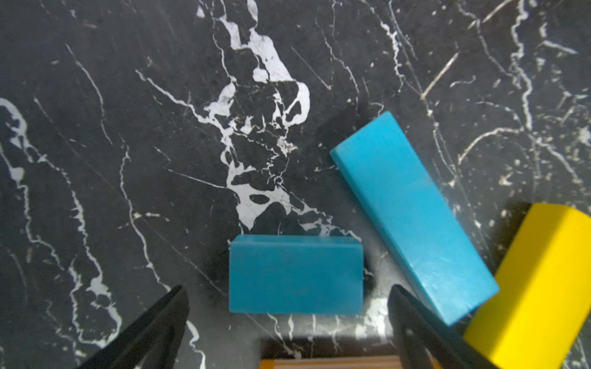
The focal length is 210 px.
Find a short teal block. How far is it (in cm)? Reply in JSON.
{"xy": [296, 274], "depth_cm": 9.1}
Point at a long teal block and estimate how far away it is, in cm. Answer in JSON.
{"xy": [413, 214], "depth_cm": 8.9}
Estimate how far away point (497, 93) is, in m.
0.103
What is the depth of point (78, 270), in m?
0.105
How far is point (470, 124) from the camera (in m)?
0.103
